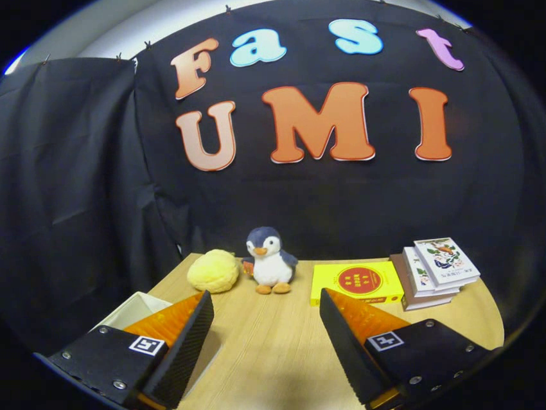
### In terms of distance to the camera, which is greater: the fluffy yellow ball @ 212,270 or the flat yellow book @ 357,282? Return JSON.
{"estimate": "fluffy yellow ball"}

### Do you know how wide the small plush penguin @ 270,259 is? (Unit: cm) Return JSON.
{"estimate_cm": 12.5}

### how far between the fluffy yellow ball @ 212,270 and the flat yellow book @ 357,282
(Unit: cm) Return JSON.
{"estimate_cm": 42.5}

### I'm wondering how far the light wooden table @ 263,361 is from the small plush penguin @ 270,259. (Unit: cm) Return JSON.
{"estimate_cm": 33.4}

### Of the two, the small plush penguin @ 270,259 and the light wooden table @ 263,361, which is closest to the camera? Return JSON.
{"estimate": "light wooden table"}

